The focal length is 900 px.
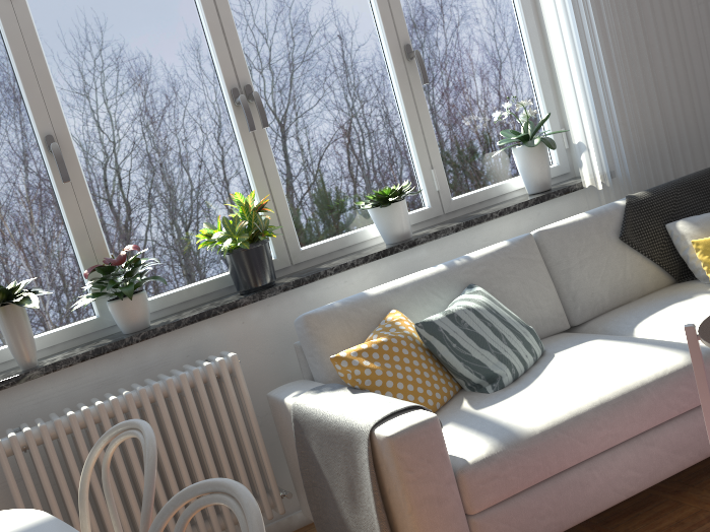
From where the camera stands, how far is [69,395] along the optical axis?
311 cm

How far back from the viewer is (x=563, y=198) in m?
4.05

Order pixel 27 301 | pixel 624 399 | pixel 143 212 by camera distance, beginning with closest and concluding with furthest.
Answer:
pixel 624 399
pixel 27 301
pixel 143 212

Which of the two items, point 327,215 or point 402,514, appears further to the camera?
point 327,215

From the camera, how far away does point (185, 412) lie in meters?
3.16

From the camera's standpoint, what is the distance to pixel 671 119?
4225mm

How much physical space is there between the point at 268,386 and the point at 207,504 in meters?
2.09

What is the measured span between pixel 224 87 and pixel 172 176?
0.41m

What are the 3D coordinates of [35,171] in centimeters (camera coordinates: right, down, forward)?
(-119, -35, 332)

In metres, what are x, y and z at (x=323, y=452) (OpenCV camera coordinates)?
(-0.10, 0.59, 2.80)

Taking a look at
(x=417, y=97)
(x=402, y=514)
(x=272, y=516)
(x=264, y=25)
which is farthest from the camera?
(x=417, y=97)

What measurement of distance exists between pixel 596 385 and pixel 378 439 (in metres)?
0.77

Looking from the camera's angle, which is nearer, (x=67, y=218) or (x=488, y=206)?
(x=67, y=218)

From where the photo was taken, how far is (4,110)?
10.7ft

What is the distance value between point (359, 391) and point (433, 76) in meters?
1.77

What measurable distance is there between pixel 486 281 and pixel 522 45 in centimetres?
139

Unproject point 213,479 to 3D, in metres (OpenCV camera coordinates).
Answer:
(-0.22, 0.33, 1.35)

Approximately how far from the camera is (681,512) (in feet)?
9.20

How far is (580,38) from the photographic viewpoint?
13.2ft

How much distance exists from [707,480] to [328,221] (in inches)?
69.6

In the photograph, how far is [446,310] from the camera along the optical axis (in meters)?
3.17

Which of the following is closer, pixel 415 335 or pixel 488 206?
pixel 415 335

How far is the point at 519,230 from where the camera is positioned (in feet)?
12.9
